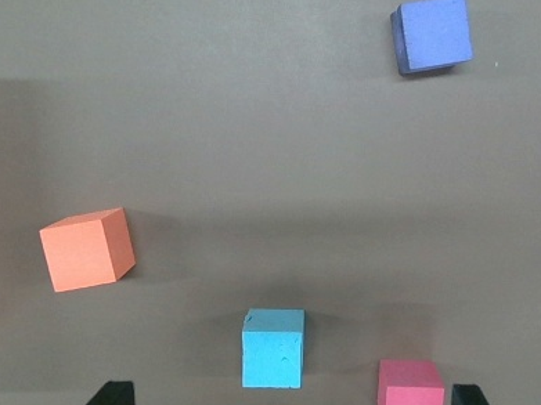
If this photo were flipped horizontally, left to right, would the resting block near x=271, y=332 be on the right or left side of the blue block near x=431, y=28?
right
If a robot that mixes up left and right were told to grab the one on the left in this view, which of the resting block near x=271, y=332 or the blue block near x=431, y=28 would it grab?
the blue block
